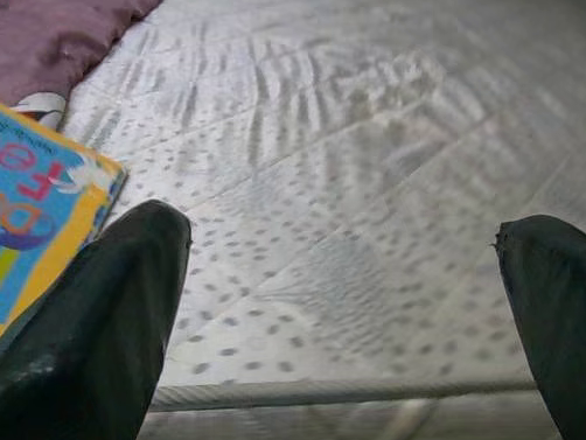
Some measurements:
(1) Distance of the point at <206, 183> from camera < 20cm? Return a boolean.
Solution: False
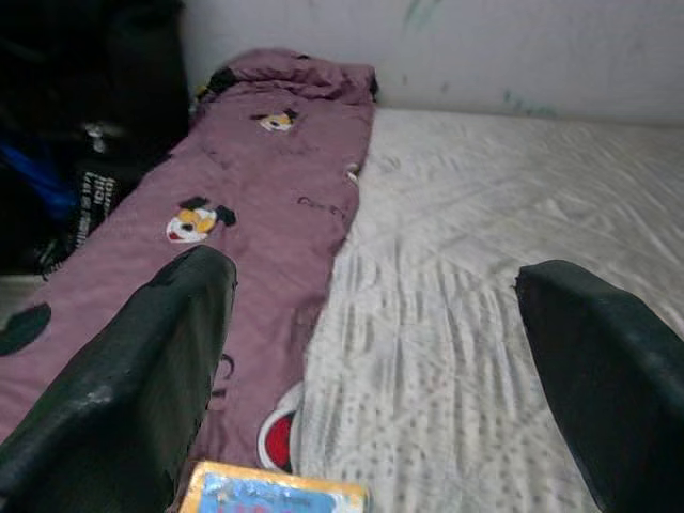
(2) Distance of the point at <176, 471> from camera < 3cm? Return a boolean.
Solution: False
